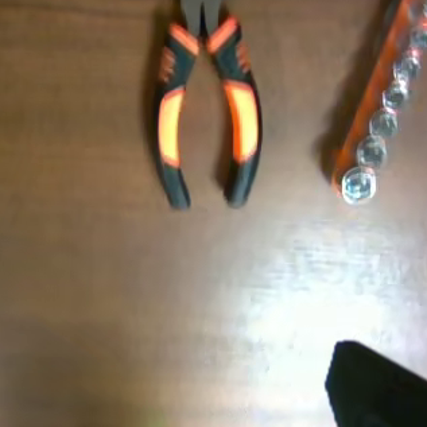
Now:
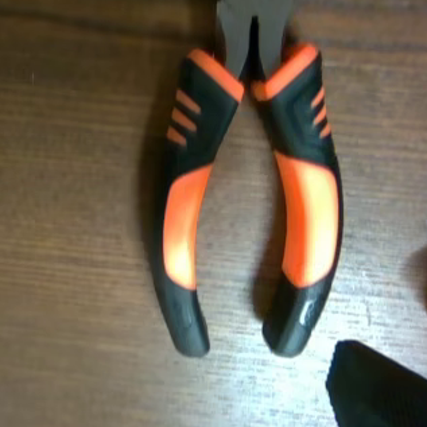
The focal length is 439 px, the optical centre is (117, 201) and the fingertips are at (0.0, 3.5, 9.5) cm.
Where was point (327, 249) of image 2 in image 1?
[254, 137]
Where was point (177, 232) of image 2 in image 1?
[167, 131]
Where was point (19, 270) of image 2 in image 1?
[74, 166]
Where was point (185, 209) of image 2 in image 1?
[170, 116]
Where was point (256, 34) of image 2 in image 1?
[203, 12]
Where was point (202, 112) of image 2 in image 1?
[176, 61]
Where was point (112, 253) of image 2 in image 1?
[130, 153]
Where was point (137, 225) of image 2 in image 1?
[144, 133]
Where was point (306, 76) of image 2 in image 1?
[234, 35]
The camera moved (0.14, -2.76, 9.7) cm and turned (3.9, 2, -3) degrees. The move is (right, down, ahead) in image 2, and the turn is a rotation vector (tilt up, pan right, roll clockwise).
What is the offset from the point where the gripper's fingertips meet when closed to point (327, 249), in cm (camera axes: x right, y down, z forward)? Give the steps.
Same point in image 1: (254, 137)
Lens distortion: small
Without the rotation = (254, 137) rotated by (-3.9, -2, 3) degrees = (239, 174)
Parallax in x = 239 - 327 = -88 px
Pixels from centre = 239 - 117 = 122 px
Depth = (focal length · move right - pixels from centre · move ahead) / parallax = (439 · 0.14 - 122 · 9.7) / (-88) = (61.46 - 1183.4) / (-88) = -1121.94 / (-88) = 12.7 cm
Right of the camera = (x - centre x) · depth / focal length = (327 - 117) · 12.7 / 439 = 6.1 cm
Down from the camera = (y - centre y) · depth / focal length = (249 - 201) · 12.7 / 439 = 1.4 cm
From the fingertips = (right, down, depth) - fingertips = (6.1, 1.4, 12.7) - (0.0, 3.5, 9.5) = (6.1, -2.1, 3.2) cm
Is that point where the fingertips would close? no
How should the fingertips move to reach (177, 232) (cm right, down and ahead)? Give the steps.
Same point in image 1: (167, 131)
Lens distortion: small
Without the rotation = (167, 131) rotated by (-3.9, -2, 3) degrees = (154, 164)
Parallax in y = 164 - 232 = -68 px
Pixels from centre = 164 - 201 = -37 px
Depth = (focal length · move down - pixels from centre · move ahead) / parallax = (439 · (-2.76) - (-37) · 9.7) / (-68) = (-1211.64 - (-358.9)) / (-68) = -852.74 / (-68) = 12.5 cm
Right of the camera = (x - centre x) · depth / focal length = (177 - 117) · 12.5 / 439 = 1.7 cm
Down from the camera = (y - centre y) · depth / focal length = (232 - 201) · 12.5 / 439 = 0.9 cm
From the fingertips = (right, down, depth) - fingertips = (1.7, 0.9, 12.5) - (0.0, 3.5, 9.5) = (1.7, -2.6, 3.0) cm
Is that point where the fingertips would close? no
